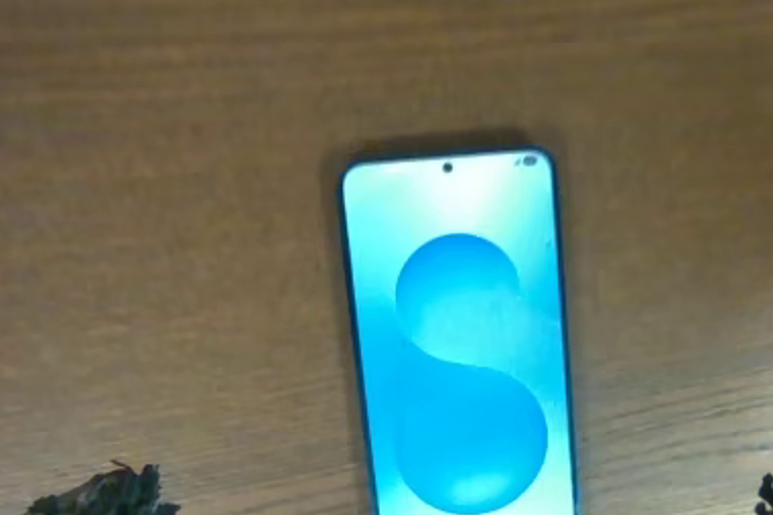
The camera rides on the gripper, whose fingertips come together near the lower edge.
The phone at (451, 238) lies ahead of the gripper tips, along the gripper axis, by 142 millimeters.
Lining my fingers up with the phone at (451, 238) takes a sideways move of 9 millimeters to the left.
